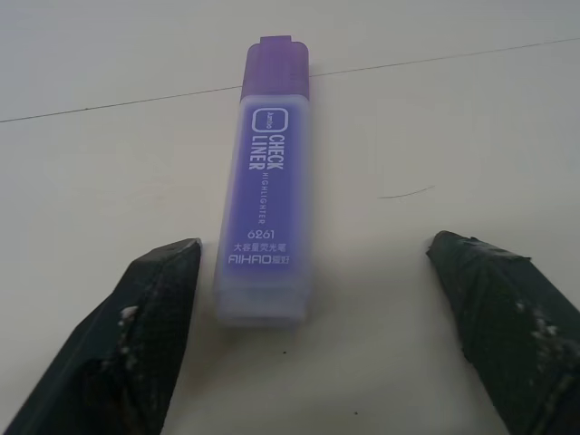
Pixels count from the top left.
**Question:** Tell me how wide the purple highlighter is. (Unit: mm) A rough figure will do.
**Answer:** 23 mm

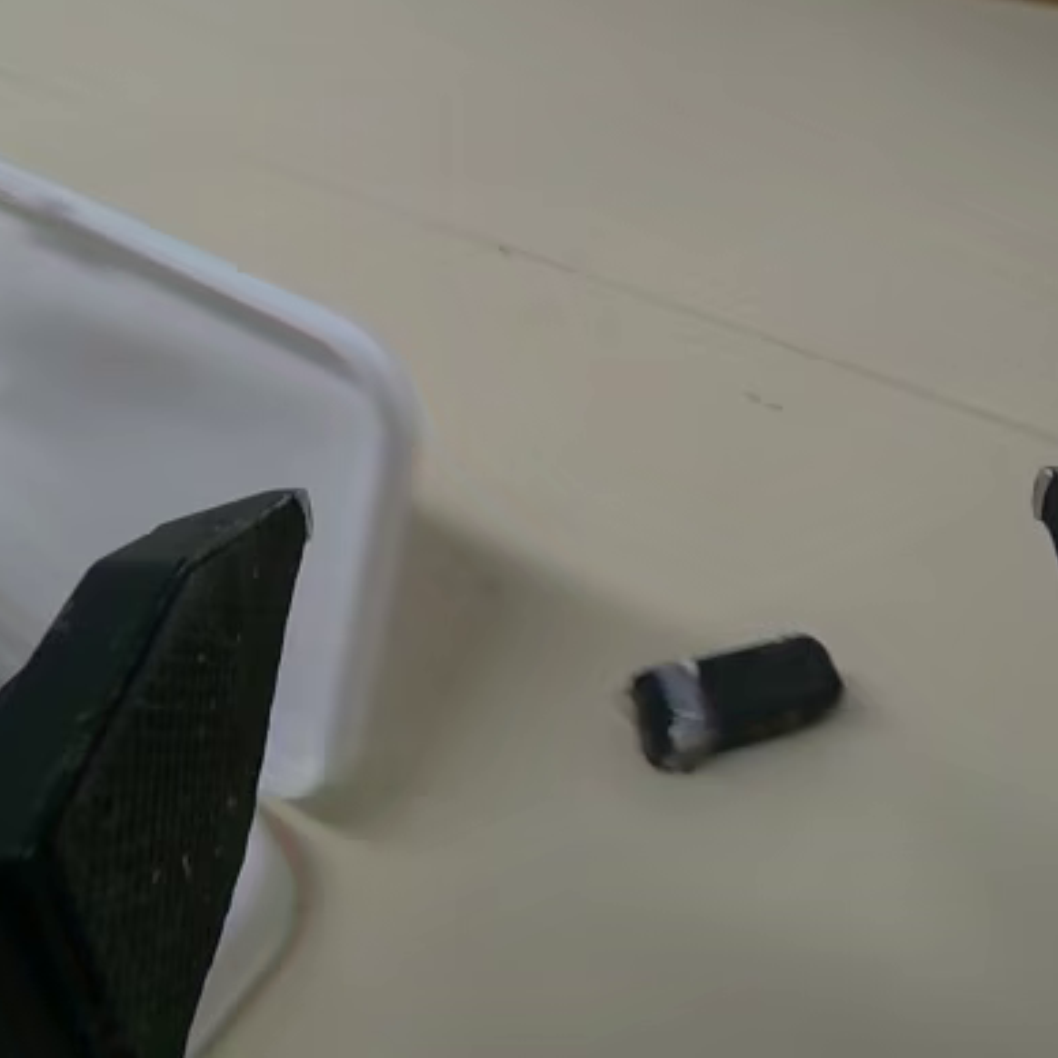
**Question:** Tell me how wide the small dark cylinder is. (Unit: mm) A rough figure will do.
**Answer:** 18 mm

